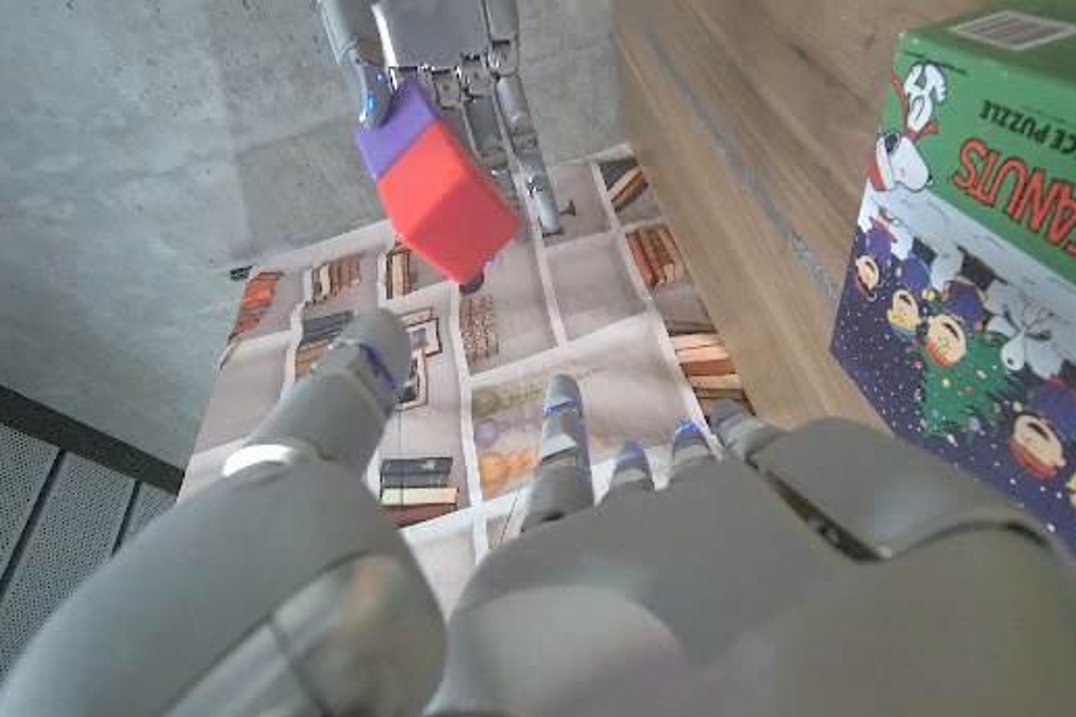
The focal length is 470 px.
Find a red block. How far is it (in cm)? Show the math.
Position in the image: (453, 219)
Edges: (408, 246), (483, 171)
Size in the image = √((483 − 408)² + (246 − 171)²) = 106 px
Real size ≈ 4.3 cm
Distance = focal length × real size / size in the image = 470 × 4.3 / 106 = 19.1 cm
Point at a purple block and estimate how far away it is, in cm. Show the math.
Position in the image: (385, 142)
Edges: (364, 156), (425, 94)
Size in the image = √((425 − 364)² + (156 − 94)²) = 87 px
Real size ≈ 3.9 cm
Distance = focal length × real size / size in the image = 470 × 3.9 / 87 = 21.1 cm
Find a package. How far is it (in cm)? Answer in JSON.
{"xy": [1054, 343], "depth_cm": 14.6}
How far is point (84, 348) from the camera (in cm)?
107.7
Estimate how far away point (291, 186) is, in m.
0.899
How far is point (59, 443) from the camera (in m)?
1.206
